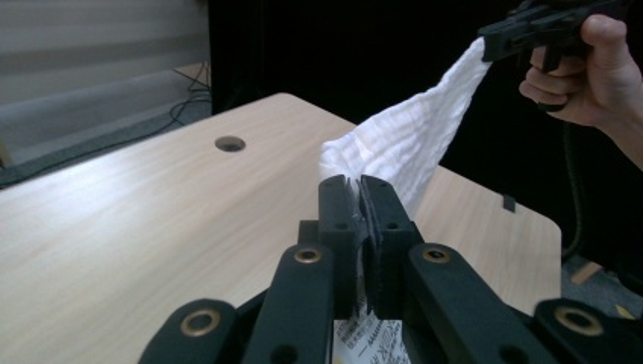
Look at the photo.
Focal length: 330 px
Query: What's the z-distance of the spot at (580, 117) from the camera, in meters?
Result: 0.348 m.
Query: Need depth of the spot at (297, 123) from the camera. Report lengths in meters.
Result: 0.637 m.
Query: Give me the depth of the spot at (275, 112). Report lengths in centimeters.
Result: 65.3 cm.
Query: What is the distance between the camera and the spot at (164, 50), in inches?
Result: 65.2 in.
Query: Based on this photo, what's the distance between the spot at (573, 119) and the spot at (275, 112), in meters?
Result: 0.478 m.
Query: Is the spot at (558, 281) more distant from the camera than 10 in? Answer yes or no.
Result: Yes.
